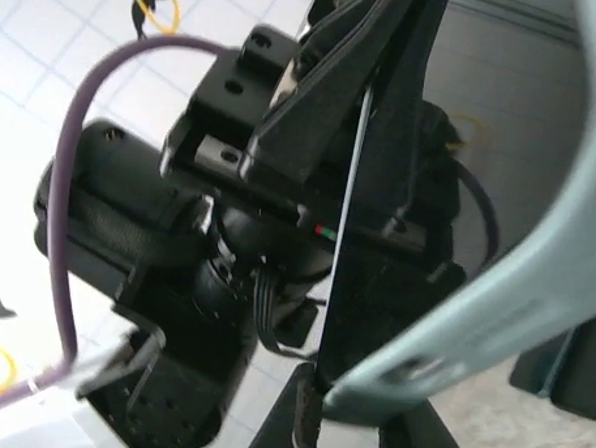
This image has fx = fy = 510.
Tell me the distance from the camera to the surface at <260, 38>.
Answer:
19 centimeters
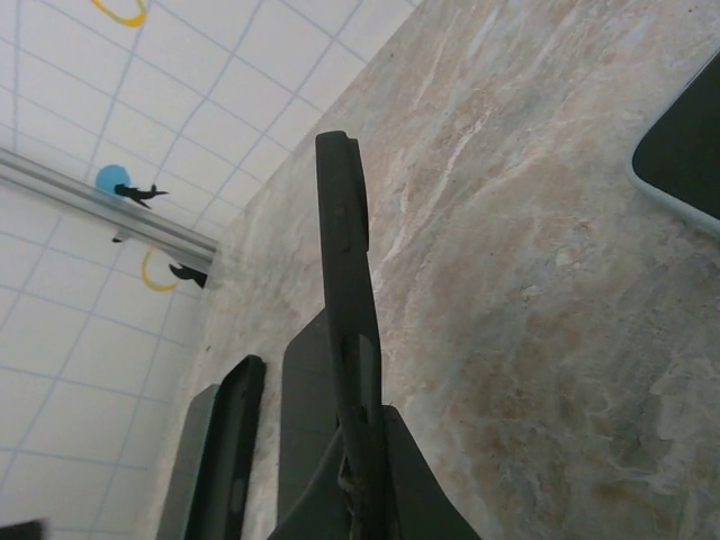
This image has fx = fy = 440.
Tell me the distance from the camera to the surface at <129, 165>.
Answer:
58 centimeters
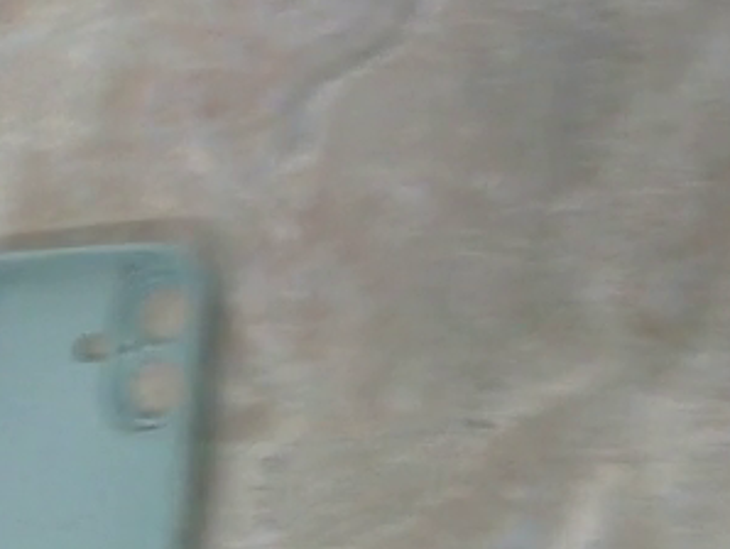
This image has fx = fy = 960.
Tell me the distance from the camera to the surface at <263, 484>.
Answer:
22 centimeters
